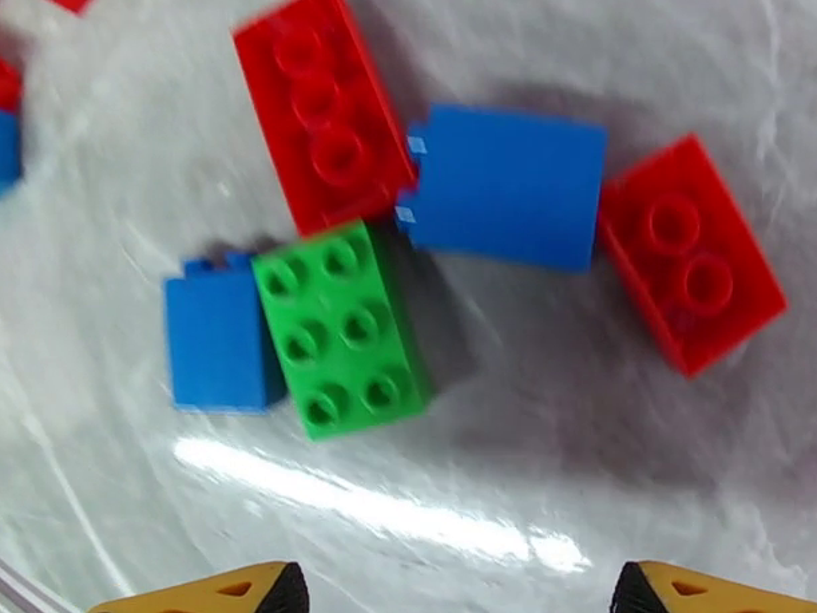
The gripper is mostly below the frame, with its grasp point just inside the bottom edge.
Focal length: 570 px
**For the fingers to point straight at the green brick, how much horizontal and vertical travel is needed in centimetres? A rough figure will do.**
left: 3, then up: 2

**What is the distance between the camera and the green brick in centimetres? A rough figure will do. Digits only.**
13

